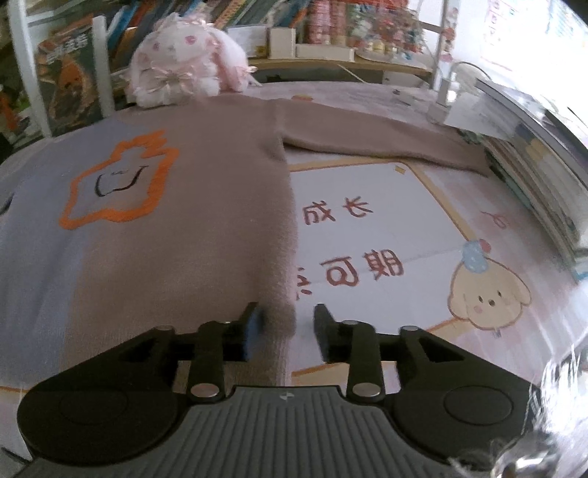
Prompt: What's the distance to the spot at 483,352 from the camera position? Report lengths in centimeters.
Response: 14.5 centimeters

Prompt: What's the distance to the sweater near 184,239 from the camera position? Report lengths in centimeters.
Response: 20.0 centimeters

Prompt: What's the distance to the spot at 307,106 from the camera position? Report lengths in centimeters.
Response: 37.0 centimeters

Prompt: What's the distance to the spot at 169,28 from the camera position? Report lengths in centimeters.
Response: 31.2 centimeters

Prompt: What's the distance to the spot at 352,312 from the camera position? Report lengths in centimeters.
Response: 17.2 centimeters

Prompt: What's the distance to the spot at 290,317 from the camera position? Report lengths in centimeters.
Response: 15.6 centimeters

